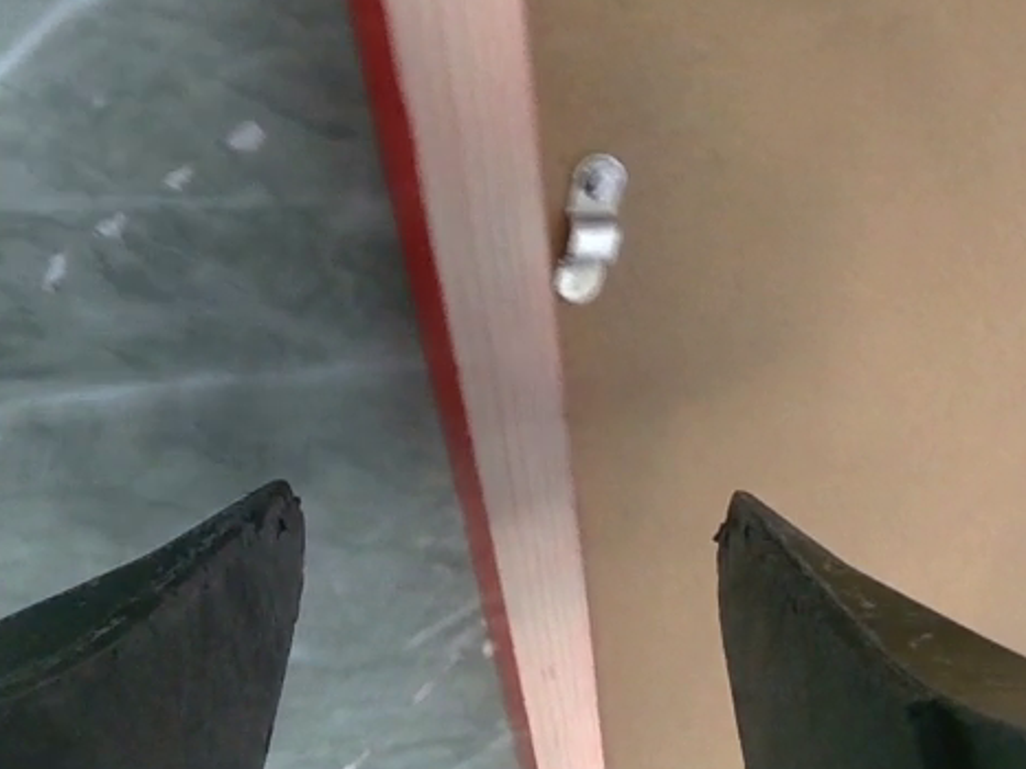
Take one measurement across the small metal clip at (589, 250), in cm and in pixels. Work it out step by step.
Physical span ≈ 2.3 cm
Opposite edges: (580, 305), (605, 155)
Apparent span = sqrt((605 - 580)^2 + (305 - 155)^2) = 152 px
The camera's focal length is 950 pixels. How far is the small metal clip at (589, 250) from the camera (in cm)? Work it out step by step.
Distance = focal length * physical span / apparent span = 950 * 2.3 / 152 = 14.4 cm
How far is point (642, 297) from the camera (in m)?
0.15
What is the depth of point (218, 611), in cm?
10.8
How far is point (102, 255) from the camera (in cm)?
12.2
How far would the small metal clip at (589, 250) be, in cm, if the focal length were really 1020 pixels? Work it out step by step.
Distance = focal length * physical span / apparent span = 1020 * 2.3 / 152 = 15.4 cm
